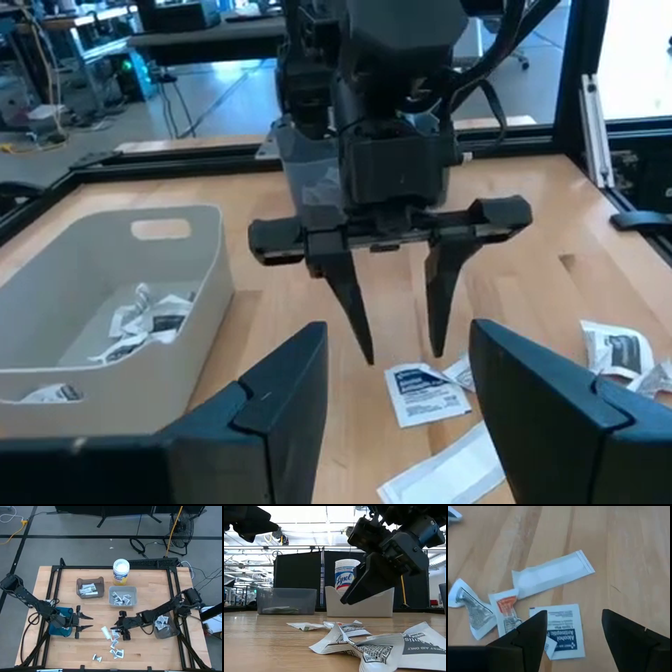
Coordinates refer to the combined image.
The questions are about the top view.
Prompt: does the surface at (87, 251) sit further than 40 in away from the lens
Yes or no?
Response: No.

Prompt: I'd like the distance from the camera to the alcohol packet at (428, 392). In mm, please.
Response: Around 308 mm.

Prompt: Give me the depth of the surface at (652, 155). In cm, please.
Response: Around 61.3 cm.

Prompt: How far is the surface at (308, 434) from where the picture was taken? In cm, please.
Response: Around 8.2 cm.

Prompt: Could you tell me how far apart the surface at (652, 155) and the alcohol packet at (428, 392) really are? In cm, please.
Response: Around 53.9 cm.

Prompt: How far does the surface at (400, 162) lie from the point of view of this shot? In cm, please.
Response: Around 24.4 cm.

